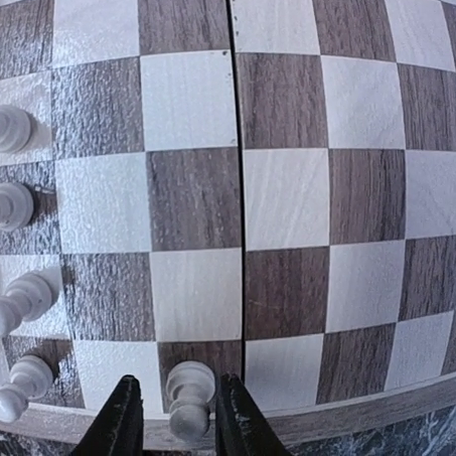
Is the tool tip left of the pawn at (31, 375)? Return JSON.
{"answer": false}
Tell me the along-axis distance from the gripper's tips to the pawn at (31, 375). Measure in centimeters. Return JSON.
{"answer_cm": 0.7}
